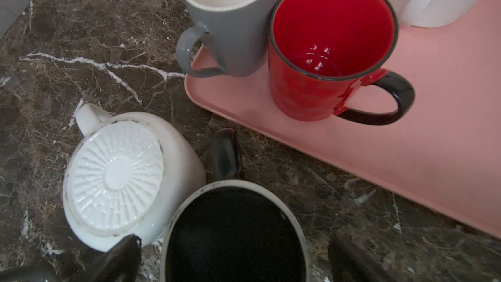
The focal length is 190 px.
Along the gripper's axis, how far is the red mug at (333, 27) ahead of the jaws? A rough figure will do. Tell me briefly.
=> It's 14 centimetres.
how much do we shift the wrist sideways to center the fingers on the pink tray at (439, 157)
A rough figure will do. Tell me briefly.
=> 19 centimetres to the right.
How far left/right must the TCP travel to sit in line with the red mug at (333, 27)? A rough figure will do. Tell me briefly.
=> From here, 9 centimetres to the right.
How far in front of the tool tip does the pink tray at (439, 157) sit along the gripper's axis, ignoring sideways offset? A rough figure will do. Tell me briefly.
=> Looks like 9 centimetres.
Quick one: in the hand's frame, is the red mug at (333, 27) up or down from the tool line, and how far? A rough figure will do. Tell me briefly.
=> You'd move 9 centimetres up.
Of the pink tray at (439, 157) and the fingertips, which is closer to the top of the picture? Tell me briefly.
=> The pink tray at (439, 157) is nearer the top of the picture than the fingertips.
